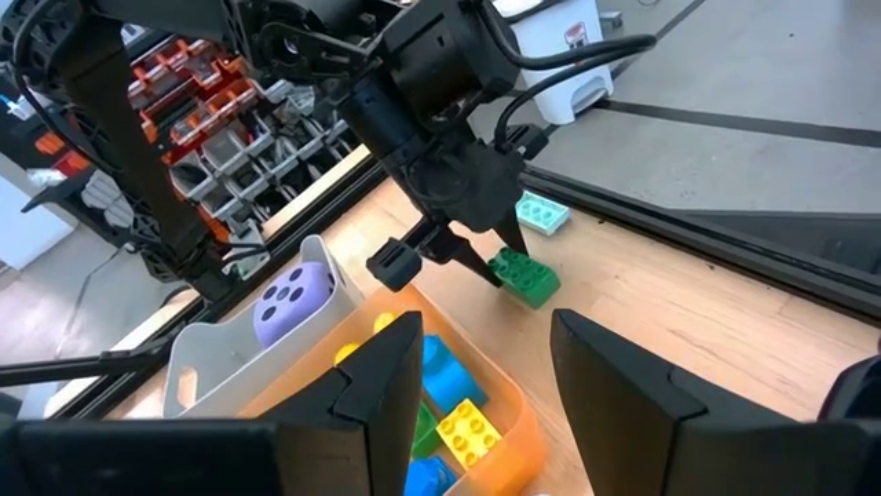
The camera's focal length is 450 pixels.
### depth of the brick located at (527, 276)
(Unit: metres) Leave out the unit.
0.378

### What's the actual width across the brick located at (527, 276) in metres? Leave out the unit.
0.035

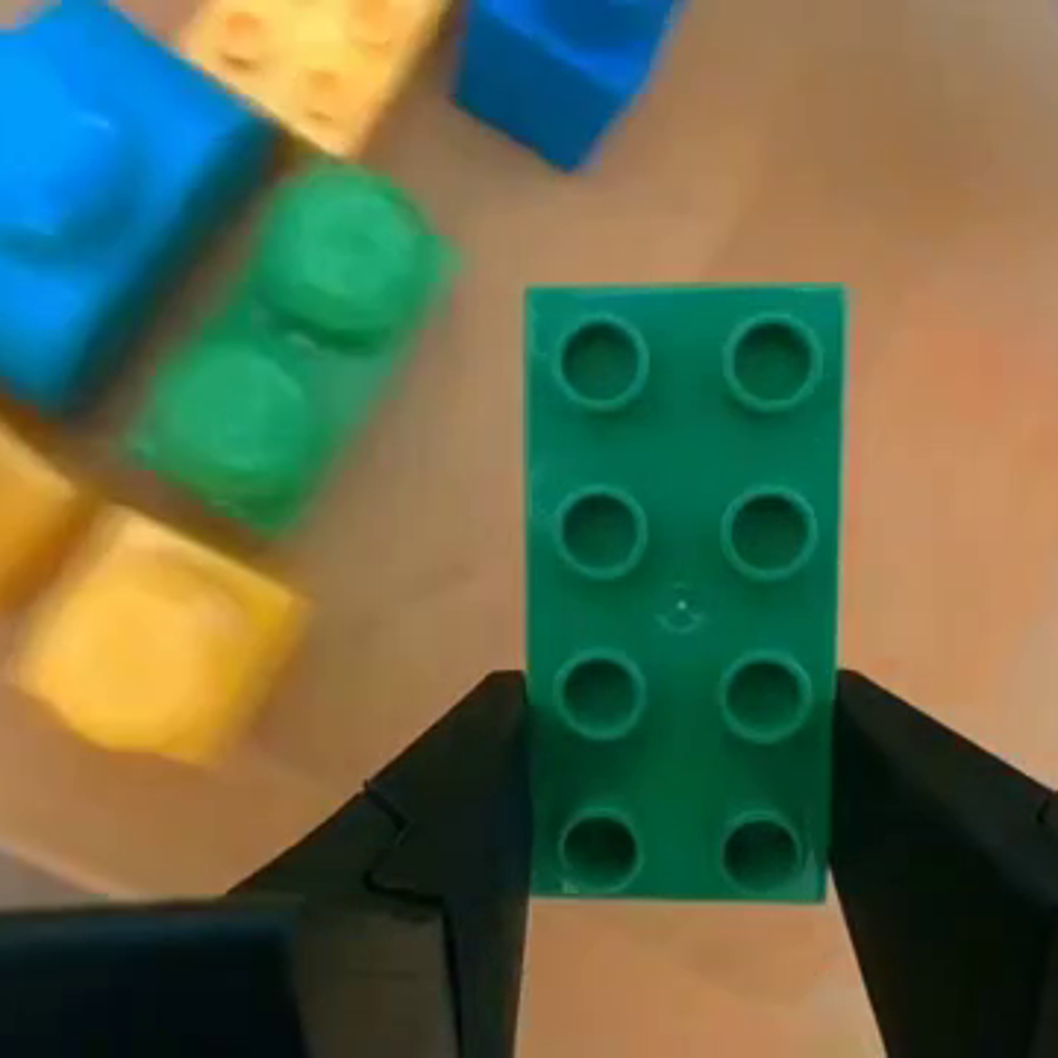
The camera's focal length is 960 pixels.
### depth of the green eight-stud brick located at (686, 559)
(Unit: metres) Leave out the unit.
0.093

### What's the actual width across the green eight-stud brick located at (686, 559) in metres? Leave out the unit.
0.030

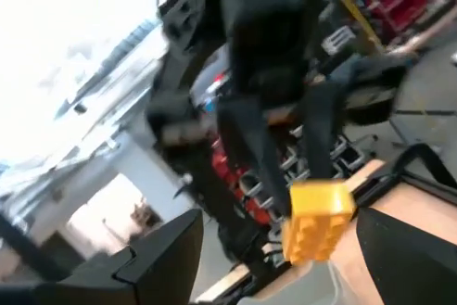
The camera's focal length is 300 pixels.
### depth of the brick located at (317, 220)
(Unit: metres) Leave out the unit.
0.154

